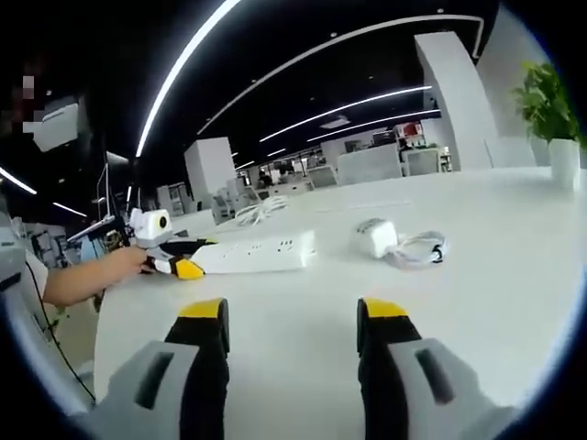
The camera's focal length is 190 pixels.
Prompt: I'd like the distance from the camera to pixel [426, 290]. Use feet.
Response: It's 0.4 ft away.

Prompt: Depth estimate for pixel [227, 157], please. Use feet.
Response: The camera is 16.1 ft from pixel [227, 157].

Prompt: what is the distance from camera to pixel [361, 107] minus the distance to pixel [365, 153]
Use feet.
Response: by 9.4 ft

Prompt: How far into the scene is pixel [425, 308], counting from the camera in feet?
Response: About 0.4 ft from the camera.

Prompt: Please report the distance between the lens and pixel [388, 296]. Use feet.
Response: The camera is 0.5 ft from pixel [388, 296].

